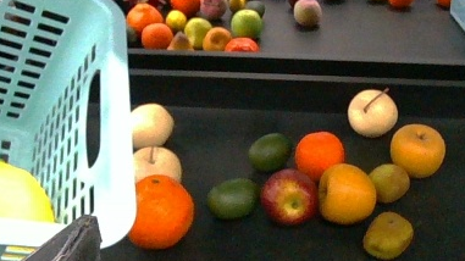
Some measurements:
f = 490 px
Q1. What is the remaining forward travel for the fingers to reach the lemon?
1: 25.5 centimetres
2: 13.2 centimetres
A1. 1

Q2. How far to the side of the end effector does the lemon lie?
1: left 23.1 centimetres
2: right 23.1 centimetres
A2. 1

